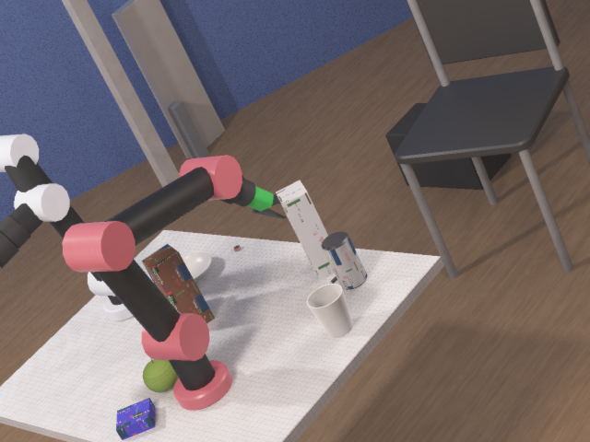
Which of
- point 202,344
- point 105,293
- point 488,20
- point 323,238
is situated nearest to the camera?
point 202,344

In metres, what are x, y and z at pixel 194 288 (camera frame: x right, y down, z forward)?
(-0.233, 0.158, 3.271)

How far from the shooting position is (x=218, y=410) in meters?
2.999

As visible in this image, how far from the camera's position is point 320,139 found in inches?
215.60

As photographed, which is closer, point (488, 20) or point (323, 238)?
point (323, 238)

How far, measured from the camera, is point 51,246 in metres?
5.670

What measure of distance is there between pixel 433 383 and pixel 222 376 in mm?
1038

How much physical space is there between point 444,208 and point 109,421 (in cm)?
184.7

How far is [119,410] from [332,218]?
1939 millimetres

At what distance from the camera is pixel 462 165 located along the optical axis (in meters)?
4.643

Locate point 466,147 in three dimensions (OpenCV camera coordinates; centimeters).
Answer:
(48.6, -20.7, 396.8)

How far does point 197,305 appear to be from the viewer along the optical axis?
3.286 m

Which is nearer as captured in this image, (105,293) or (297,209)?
(297,209)

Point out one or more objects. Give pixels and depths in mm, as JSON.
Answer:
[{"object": "cup", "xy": [331, 309], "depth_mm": 2992}]

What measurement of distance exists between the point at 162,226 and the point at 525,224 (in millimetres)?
1721

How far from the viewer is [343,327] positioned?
3.026 m

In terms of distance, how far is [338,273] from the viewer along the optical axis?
10.360 feet

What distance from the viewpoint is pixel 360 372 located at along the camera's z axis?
13.434 feet
